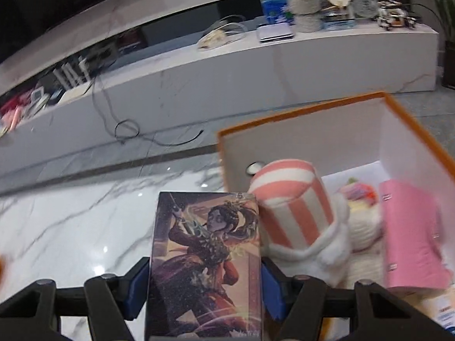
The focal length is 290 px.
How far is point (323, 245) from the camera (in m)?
0.185
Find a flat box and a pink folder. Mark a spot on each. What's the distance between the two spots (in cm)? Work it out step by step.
Flat box: pixel (207, 267), depth ~ 13.2 cm
Pink folder: pixel (410, 235), depth ~ 21.3 cm
Gap in the image plane ~ 18.2 cm
Depth gap = 21.3 - 13.2 = 8.1 cm
Distance = sqrt(gap in the image plane**2 + depth gap**2) = sqrt(18.2**2 + 8.1**2) = 19.9 cm
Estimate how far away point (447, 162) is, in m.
0.202
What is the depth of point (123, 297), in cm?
9.7
